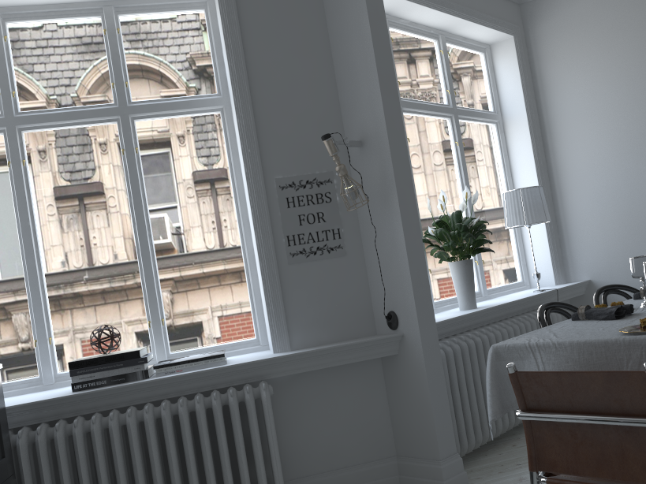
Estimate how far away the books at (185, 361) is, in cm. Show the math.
Edges: (153, 366), (225, 355)
Real size ~ 36.7 cm
Size in the image = sqrt((225 - 153)**2 + (366 - 355)**2) = 73 px
Focal length ~ 700 px
Distance = focal length * real size / size in the image = 700 * 36.7 / 73 = 351.9 cm
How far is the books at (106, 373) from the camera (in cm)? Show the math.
Edges: (72, 380), (151, 365)
Real size ~ 39.9 cm
Size in the image = sqrt((151 - 72)**2 + (380 - 365)**2) = 80 px
Distance = focal length * real size / size in the image = 700 * 39.9 / 80 = 349.1 cm
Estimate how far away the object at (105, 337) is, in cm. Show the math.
Edges: (89, 339), (121, 339)
Real size ~ 16.1 cm
Size in the image = 121 - 89 = 32 px
Distance = focal length * real size / size in the image = 700 * 16.1 / 32 = 352.2 cm
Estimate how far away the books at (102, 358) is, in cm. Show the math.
Edges: (68, 365), (147, 351)
Real size ~ 39.9 cm
Size in the image = sqrt((147 - 68)**2 + (365 - 351)**2) = 80 px
Distance = focal length * real size / size in the image = 700 * 39.9 / 80 = 349.1 cm
